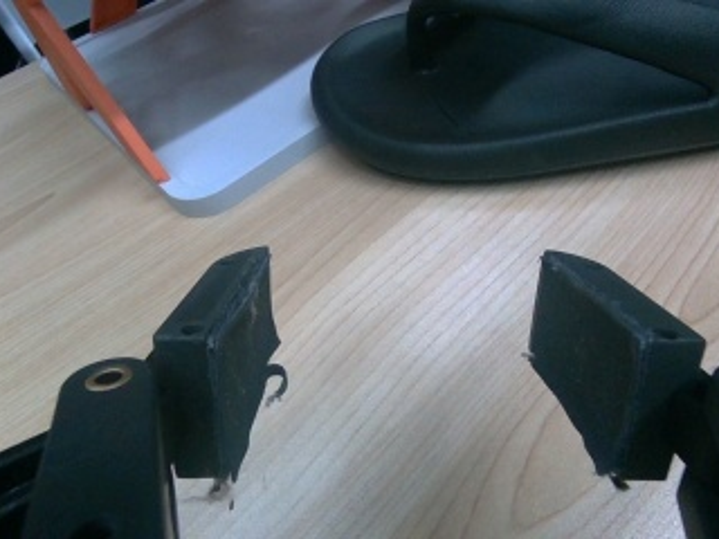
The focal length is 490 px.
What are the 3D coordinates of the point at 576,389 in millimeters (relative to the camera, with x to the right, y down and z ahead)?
(39, 22, 88)

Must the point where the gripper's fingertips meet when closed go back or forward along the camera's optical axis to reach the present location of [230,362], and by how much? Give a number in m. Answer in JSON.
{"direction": "back", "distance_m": 0.035}

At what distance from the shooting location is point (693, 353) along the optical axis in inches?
2.74

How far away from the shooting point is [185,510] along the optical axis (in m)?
0.15

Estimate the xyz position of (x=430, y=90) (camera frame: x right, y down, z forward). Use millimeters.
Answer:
(33, -84, 228)

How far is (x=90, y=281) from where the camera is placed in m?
0.22

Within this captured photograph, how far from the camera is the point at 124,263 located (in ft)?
0.74

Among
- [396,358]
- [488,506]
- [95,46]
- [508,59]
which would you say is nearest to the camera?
[488,506]

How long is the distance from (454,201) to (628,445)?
152 mm

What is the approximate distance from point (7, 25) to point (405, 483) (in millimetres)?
1727

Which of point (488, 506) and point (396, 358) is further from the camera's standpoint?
point (396, 358)

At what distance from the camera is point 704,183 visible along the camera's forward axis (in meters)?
0.20

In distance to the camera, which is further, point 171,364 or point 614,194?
point 614,194

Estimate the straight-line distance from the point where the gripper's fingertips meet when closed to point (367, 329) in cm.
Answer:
7.1

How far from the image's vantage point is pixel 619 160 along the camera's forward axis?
0.21m

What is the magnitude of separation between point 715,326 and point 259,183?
19.7 centimetres

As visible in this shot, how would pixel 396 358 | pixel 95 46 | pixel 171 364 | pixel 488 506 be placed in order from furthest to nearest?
pixel 95 46 → pixel 396 358 → pixel 488 506 → pixel 171 364

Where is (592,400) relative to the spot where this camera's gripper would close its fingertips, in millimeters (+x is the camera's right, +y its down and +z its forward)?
(30, 16, -30)

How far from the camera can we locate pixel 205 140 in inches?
10.31

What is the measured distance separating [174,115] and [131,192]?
0.182 feet

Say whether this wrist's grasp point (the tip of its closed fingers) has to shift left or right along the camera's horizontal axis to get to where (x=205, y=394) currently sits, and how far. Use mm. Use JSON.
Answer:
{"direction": "left", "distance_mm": 33}

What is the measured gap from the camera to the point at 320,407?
16.4cm

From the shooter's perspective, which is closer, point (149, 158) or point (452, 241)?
point (452, 241)

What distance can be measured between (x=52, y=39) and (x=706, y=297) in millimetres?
288

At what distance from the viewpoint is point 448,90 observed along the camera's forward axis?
8.89 inches

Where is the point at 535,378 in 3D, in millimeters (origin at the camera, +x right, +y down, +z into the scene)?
(57, 35, 158)

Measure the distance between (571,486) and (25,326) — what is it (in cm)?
22.2
